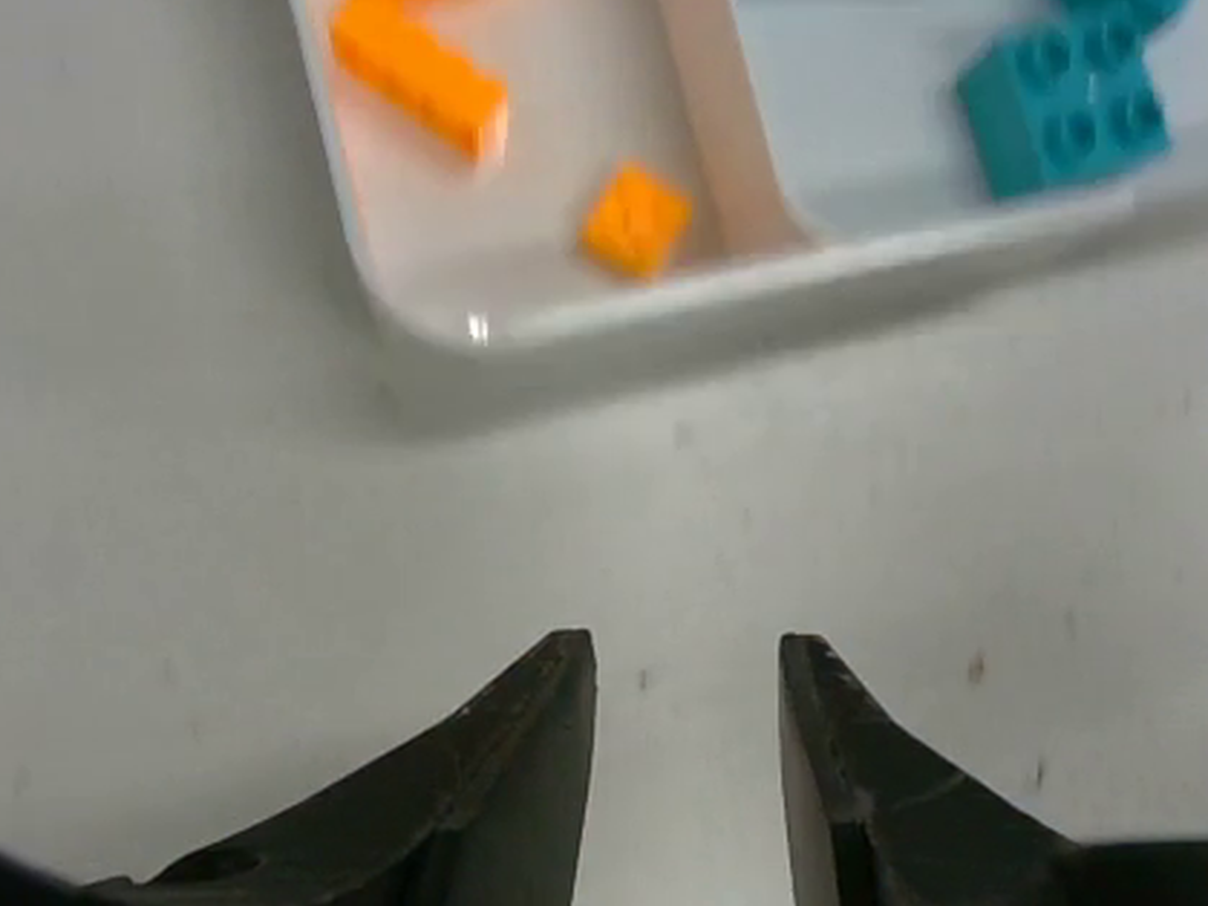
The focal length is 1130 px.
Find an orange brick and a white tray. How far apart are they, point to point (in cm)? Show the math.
Orange brick: pixel (638, 217), depth ≈ 21.1 cm
White tray: pixel (601, 70), depth ≈ 22.0 cm
Offset across the image ≈ 3.3 cm
Depth offset = 22.0 - 21.1 = 0.9 cm
Total distance = √(offset across the image² + depth offset²) = √(3.3² + 0.9²) = 3.4 cm
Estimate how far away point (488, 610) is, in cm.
21.3
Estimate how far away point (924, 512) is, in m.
0.235
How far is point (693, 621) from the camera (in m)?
0.222
